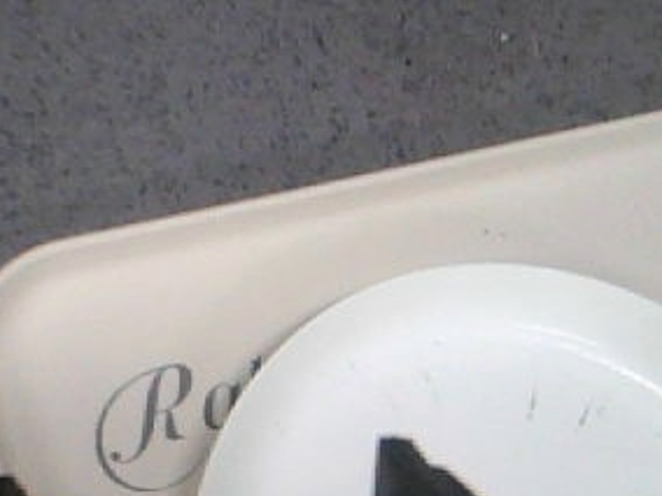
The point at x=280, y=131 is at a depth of 346 millimetres.
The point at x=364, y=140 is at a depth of 353 millimetres.
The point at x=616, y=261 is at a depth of 353 millimetres.
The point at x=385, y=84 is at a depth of 367 millimetres.
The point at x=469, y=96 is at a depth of 373 millimetres.
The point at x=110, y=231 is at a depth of 299 millimetres.
